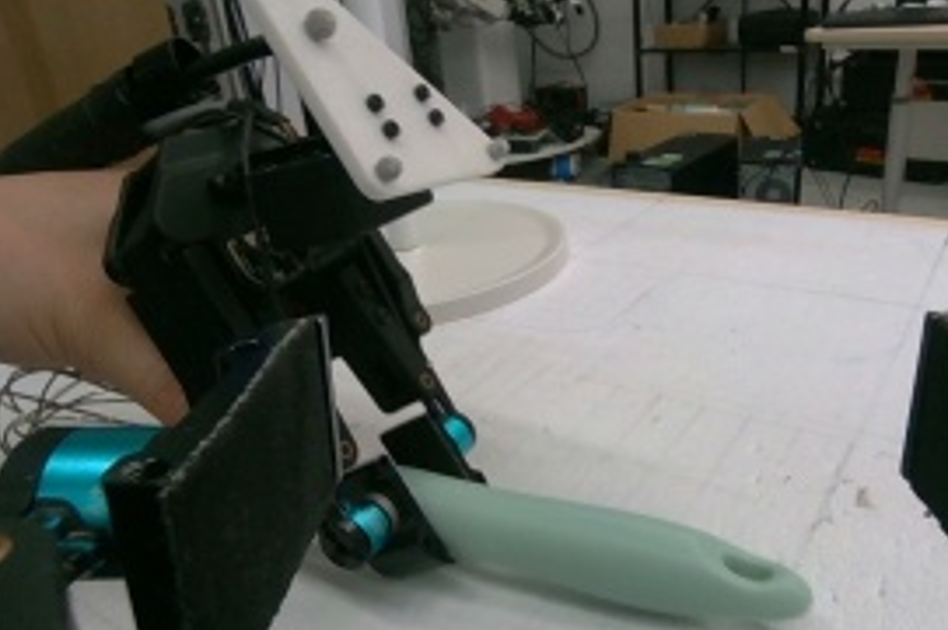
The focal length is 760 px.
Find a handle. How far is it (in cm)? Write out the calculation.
Position in the image: (627, 558)
Edge pixels: (420, 506), (810, 604)
Apparent size = sqrt((810 - 420)^2 + (604 - 506)^2) = 402 px
Physical size: about 11.0 cm
Distance = focal length * physical size / apparent size = 760 * 11.0 / 402 = 20.8 cm
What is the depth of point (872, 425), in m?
0.283
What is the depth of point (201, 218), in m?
0.188
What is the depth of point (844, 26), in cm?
150.0
